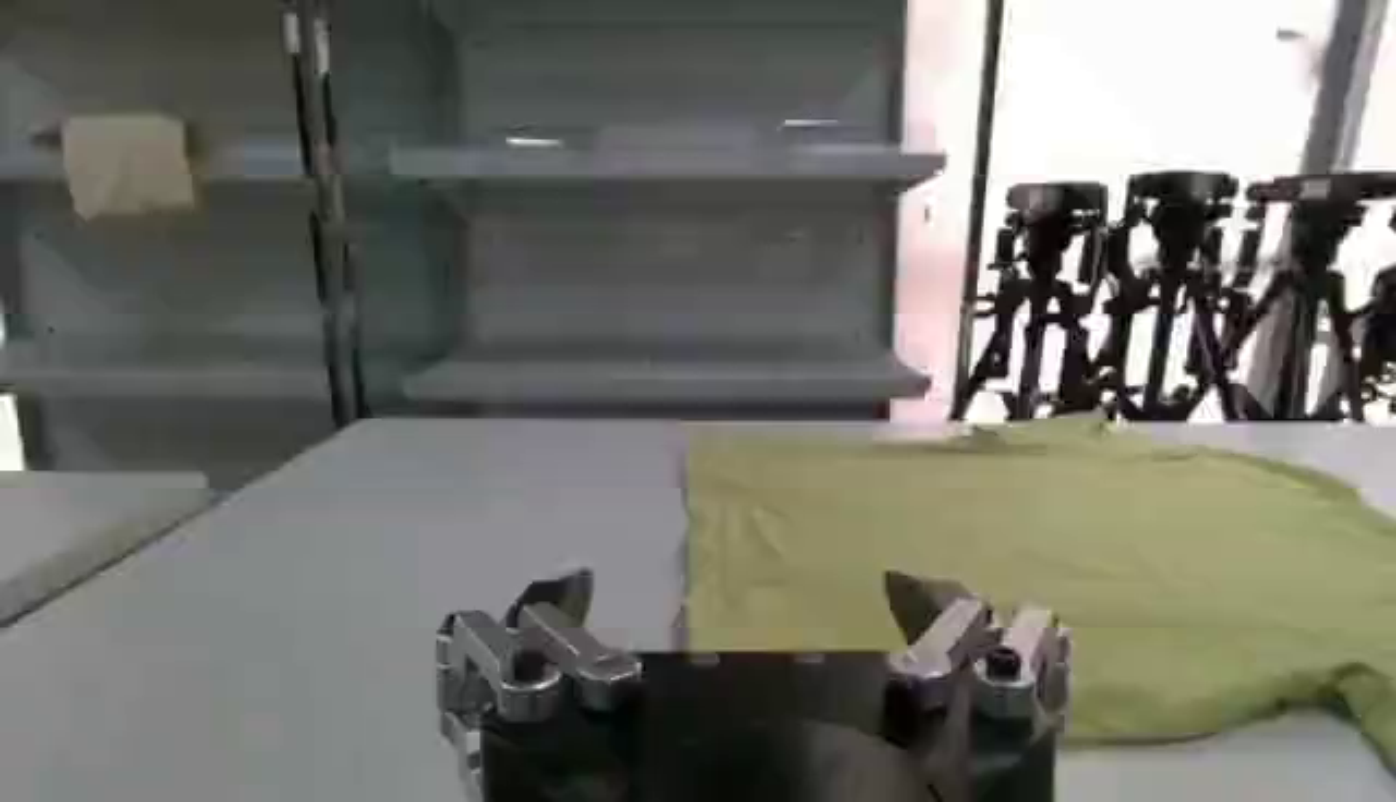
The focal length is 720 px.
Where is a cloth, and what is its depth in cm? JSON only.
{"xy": [127, 168], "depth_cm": 113.0}
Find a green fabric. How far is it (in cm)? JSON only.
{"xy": [1209, 559], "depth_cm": 45.5}
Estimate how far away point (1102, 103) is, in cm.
164.2
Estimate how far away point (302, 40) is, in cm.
99.5
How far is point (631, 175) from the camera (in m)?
1.143
